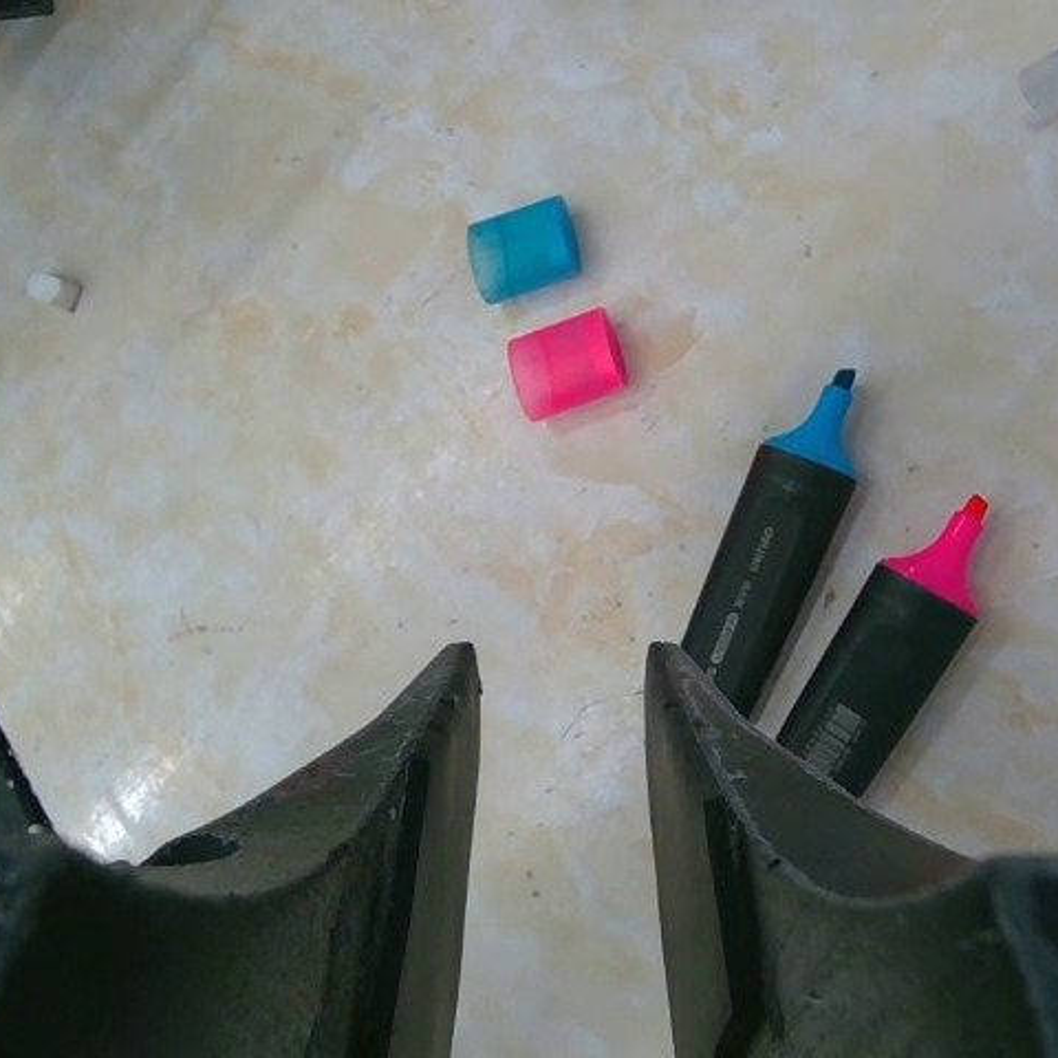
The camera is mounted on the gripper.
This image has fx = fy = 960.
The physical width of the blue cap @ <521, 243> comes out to 32 millimetres.
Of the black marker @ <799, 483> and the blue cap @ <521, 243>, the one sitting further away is the blue cap.
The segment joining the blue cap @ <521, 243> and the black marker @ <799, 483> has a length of 114 millimetres.
